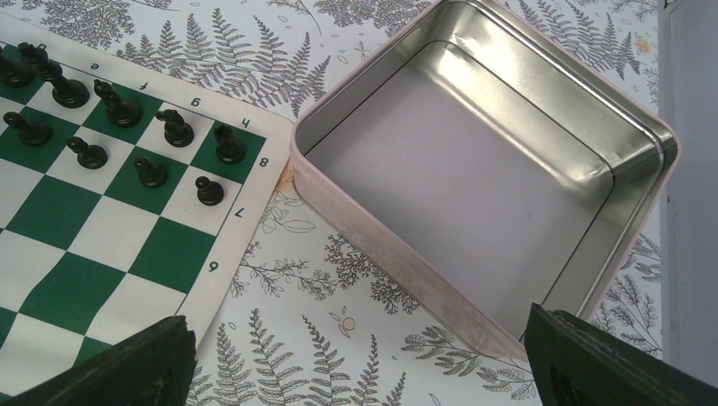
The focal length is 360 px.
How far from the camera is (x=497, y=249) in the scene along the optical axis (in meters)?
0.247

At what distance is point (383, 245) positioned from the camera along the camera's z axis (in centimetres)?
20.0

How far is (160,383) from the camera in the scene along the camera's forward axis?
0.268 feet

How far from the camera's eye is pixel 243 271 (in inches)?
8.61

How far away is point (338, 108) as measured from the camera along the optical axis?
232 mm

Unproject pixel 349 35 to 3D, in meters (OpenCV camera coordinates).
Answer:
(-0.009, -0.136, 0.289)

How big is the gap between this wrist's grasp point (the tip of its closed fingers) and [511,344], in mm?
113

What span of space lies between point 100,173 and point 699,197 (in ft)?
1.487

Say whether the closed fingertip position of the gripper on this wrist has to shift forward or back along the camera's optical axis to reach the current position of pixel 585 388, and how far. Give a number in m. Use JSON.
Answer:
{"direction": "back", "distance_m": 0.025}

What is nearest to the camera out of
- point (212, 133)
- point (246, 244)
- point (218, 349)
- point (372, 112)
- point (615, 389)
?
point (615, 389)

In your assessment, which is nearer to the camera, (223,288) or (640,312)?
(223,288)

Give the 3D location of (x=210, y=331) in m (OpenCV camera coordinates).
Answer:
(-0.085, 0.071, 0.205)

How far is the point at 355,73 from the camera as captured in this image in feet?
0.704

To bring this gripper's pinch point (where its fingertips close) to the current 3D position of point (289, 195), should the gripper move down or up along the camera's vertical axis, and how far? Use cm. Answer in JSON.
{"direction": "up", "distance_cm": 4.1}

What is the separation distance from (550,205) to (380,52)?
163 millimetres

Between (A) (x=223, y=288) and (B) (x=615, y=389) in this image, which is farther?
(A) (x=223, y=288)

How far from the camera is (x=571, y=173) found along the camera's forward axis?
276mm

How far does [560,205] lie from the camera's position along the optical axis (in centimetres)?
26.6

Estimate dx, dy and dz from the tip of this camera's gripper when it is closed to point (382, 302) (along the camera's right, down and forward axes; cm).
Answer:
(1.1, 2.5, 12.9)

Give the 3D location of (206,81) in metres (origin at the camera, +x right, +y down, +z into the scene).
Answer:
(-0.110, -0.089, 0.257)

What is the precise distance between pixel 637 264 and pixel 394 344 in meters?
0.186

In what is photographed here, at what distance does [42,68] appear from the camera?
0.702ft

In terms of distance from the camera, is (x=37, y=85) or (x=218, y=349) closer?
(x=218, y=349)

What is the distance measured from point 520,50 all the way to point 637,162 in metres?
0.114

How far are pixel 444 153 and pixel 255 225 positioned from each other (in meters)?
0.142

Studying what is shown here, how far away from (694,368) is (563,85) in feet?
0.713

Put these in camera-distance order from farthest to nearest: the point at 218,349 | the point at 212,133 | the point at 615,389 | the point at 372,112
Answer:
the point at 372,112
the point at 212,133
the point at 218,349
the point at 615,389
